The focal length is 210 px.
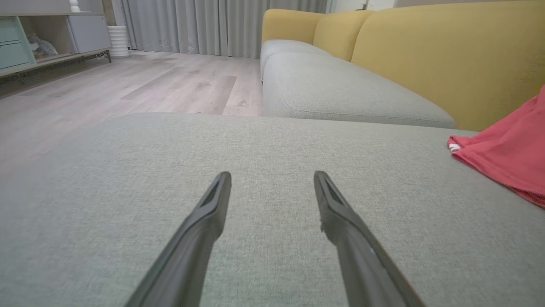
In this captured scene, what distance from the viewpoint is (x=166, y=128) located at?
32.2cm

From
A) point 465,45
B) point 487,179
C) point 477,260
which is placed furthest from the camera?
point 465,45

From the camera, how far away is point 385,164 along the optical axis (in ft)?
0.841

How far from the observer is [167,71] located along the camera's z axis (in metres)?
2.169

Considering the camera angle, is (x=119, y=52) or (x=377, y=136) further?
(x=119, y=52)

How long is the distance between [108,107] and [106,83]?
63.5cm

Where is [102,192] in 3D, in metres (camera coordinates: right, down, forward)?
(-0.163, 0.029, 0.194)

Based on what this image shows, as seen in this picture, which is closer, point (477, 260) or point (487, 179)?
point (477, 260)

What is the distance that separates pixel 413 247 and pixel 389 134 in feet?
0.753

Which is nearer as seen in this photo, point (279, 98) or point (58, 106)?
point (279, 98)

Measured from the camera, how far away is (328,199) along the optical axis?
85 millimetres

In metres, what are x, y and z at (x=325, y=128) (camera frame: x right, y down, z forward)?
(0.091, -0.058, 0.353)

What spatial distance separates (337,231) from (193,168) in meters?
0.189

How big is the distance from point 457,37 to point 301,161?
839 mm

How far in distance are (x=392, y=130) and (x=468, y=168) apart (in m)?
0.130

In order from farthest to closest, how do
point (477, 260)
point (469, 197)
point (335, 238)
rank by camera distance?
point (469, 197) > point (477, 260) > point (335, 238)

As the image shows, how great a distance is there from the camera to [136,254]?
5.74 inches

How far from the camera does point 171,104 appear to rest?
140.8 cm

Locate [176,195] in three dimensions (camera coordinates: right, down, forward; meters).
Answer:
(-0.091, 0.031, 0.194)

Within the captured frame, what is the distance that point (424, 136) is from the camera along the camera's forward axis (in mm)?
350

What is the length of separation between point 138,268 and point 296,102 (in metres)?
0.531

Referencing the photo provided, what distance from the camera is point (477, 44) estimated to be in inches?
23.43

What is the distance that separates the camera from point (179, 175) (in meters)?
0.218
